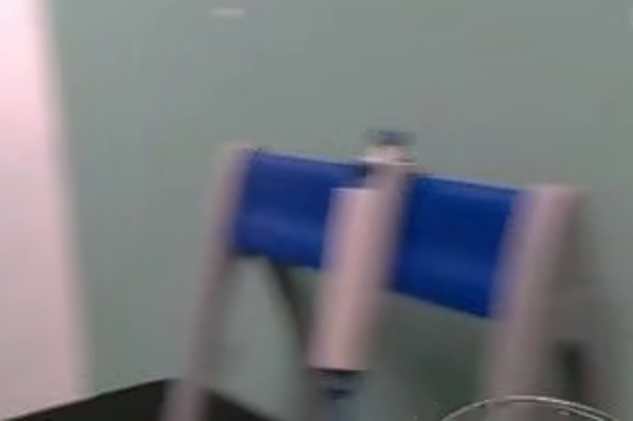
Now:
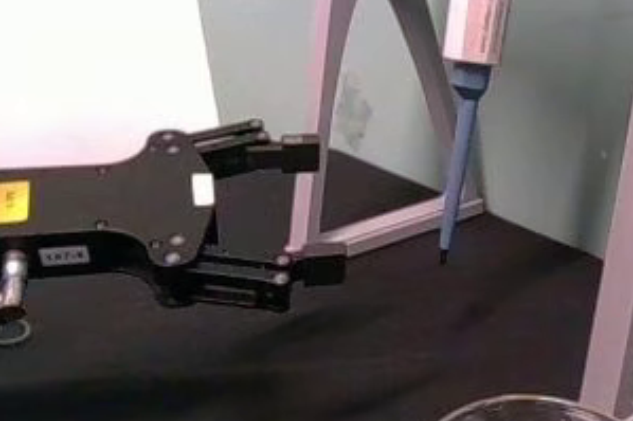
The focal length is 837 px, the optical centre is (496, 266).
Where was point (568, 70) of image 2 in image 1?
[432, 343]
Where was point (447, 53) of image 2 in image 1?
[325, 362]
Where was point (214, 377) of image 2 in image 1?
out of view
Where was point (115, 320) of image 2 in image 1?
out of view
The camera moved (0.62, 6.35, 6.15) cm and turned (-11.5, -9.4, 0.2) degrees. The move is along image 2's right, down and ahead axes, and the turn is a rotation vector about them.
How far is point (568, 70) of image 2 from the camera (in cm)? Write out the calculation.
Same point in image 1: (432, 343)
Lens distortion: small
With the camera's turn undone = (432, 343) rotated by (11.5, 9.4, -0.2) degrees = (570, 174)
Disparity in y = 174 - 70 = 104 px
Pixels from centre = 174 - 266 = -92 px
Depth = (focal length * move down - pixels from centre * move ahead) / disparity = (837 * 6.35 - (-92) * 6.15) / 104 = (5314.95 - (-565.8)) / 104 = 5880.75 / 104 = 56.5 cm
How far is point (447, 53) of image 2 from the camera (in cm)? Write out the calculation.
Same point in image 1: (325, 362)
Lens distortion: small
With the camera's turn undone = (325, 362) rotated by (11.5, 9.4, -0.2) degrees = (465, 193)
Disparity in y = 193 - 53 = 140 px
Pixels from centre = 193 - 266 = -73 px
Depth = (focal length * move down - pixels from centre * move ahead) / disparity = (837 * 6.35 - (-73) * 6.15) / 140 = (5314.95 - (-448.95)) / 140 = 5763.9 / 140 = 41.2 cm
